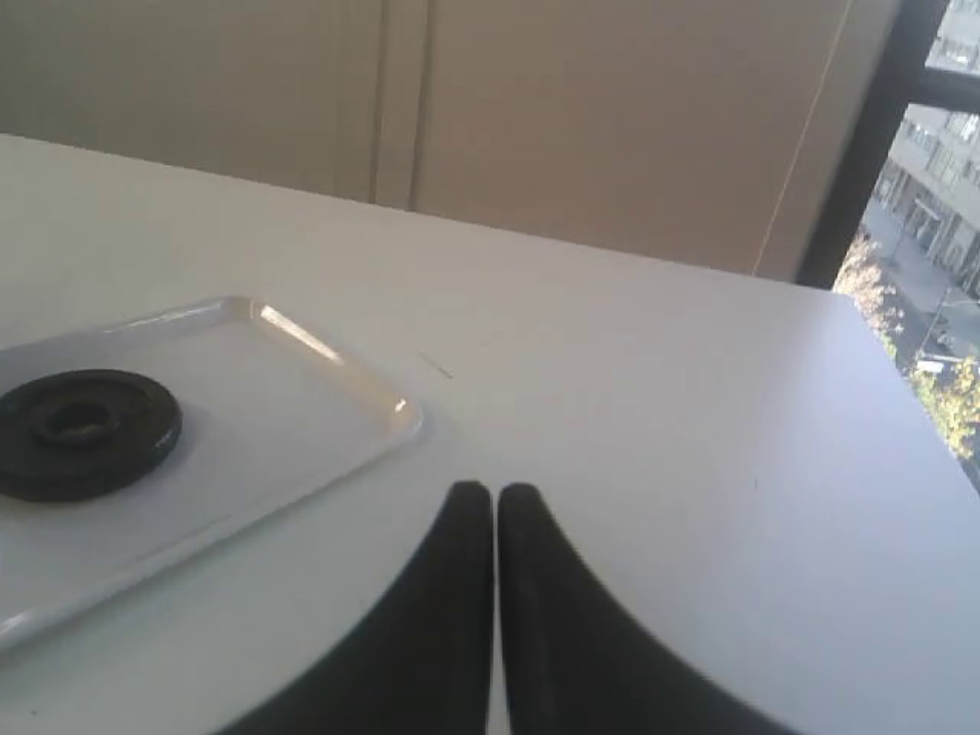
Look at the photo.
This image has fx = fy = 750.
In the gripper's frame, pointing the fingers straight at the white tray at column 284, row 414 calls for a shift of 11 cm left and 12 cm down.
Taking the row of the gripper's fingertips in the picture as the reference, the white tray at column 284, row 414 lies above it.
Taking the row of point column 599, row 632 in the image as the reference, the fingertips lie above it.
